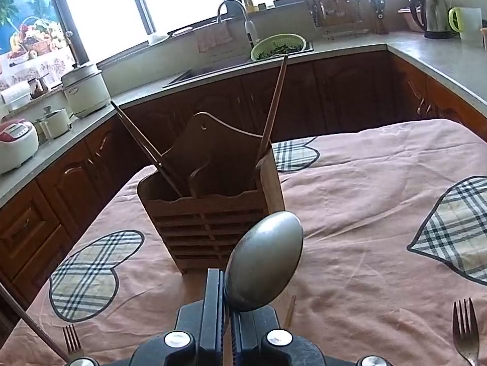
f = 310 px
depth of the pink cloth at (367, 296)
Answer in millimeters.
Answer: About 269 mm
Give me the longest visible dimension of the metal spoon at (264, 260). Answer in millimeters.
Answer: About 37 mm
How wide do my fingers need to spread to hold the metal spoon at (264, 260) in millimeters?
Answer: About 20 mm
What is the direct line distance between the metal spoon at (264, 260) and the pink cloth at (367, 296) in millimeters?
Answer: About 232 mm
